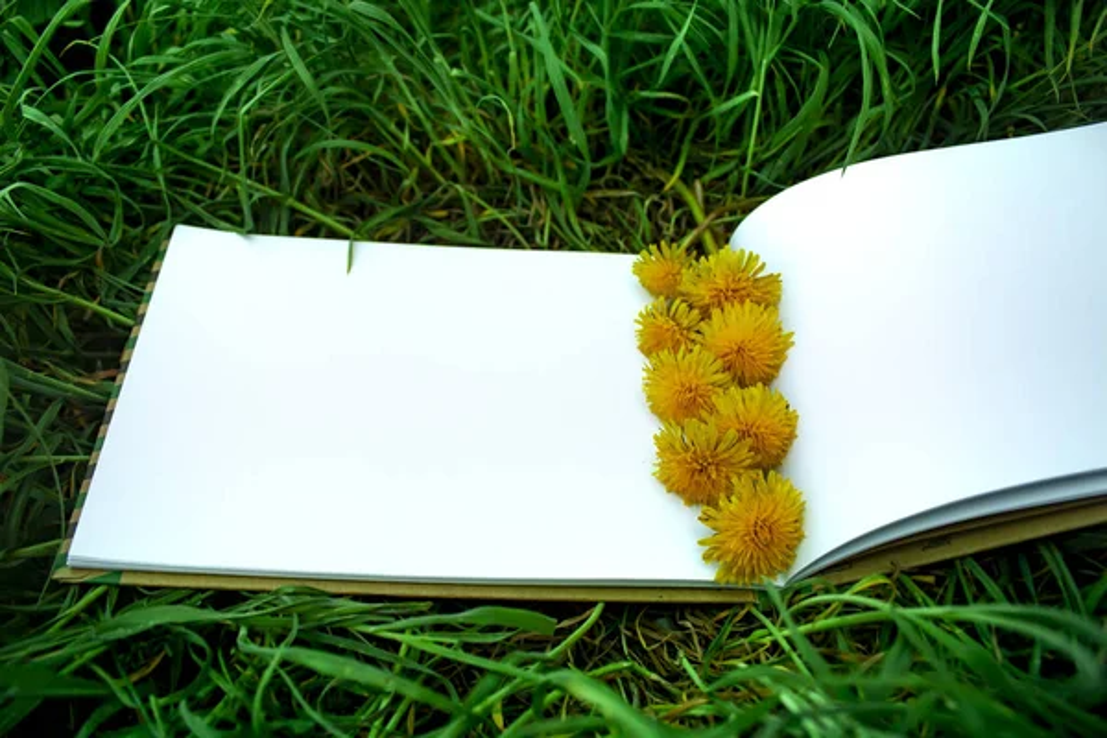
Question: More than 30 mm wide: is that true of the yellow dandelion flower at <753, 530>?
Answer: yes

